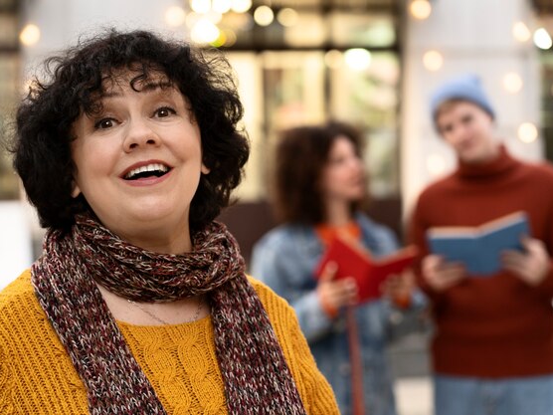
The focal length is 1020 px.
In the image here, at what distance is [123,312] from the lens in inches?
81.7

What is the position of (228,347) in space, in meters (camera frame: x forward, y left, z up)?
(2.14, 0.10, -0.30)

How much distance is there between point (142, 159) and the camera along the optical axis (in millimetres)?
2022

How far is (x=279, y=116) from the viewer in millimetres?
9454

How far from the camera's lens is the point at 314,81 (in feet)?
31.1

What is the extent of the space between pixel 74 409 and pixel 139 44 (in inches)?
29.8

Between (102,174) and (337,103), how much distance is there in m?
7.58

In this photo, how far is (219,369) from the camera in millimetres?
2129

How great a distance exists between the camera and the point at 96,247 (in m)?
2.04

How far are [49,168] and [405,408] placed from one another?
5.88 metres

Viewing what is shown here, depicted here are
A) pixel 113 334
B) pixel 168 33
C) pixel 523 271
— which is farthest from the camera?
pixel 523 271

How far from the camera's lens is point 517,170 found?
13.8 feet

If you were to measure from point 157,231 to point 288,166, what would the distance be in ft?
7.75

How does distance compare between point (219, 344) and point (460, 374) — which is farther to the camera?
point (460, 374)

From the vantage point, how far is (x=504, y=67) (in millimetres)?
9248

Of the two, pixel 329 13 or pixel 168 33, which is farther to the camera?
pixel 329 13

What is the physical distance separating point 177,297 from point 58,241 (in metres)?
0.27

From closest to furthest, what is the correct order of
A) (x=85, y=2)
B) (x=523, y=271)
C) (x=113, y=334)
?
(x=113, y=334) < (x=523, y=271) < (x=85, y=2)

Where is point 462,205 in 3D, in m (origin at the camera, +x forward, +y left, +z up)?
(4.23, -0.77, 0.01)

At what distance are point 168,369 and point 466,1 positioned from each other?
7.78m

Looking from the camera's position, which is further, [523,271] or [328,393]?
[523,271]

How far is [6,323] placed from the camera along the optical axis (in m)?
1.93

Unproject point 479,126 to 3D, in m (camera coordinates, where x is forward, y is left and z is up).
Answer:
(4.18, -0.83, 0.33)
